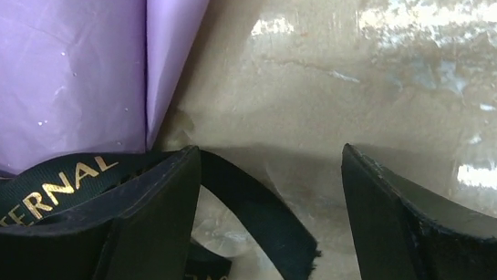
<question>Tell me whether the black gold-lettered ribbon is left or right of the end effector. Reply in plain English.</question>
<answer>The side of the gripper that the black gold-lettered ribbon is on is the left.</answer>
